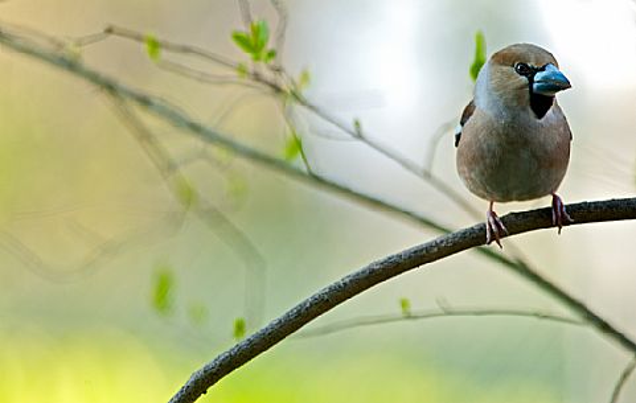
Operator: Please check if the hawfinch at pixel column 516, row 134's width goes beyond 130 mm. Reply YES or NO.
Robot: NO
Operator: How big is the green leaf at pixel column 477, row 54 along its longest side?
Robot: approx. 32 mm
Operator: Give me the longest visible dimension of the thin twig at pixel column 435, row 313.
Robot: approx. 202 mm
